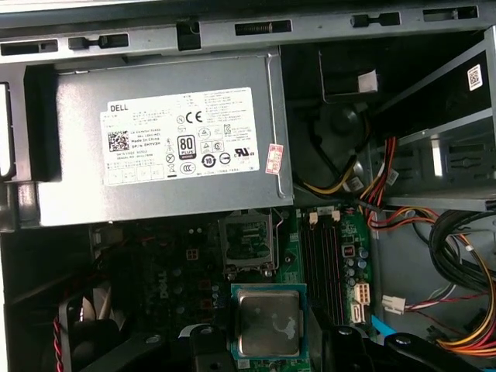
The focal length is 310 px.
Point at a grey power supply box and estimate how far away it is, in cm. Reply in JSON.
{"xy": [167, 139], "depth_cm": 15.4}
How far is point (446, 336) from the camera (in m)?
0.281
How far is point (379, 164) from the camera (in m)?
0.304
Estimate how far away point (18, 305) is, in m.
0.147
